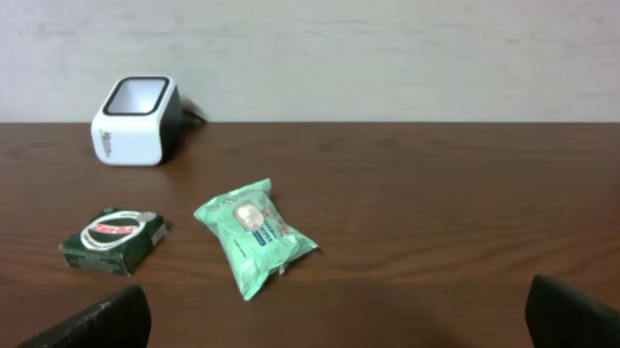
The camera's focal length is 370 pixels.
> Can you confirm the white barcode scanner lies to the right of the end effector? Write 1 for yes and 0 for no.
0
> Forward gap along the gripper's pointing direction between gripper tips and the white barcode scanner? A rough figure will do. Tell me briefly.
Still 15 inches.
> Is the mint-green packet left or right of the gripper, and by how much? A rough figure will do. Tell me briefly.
For the mint-green packet: 2 inches to the left.
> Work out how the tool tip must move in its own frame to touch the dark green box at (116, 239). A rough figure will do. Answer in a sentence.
The gripper should go 7 inches to the left, 4 inches down and 8 inches forward.
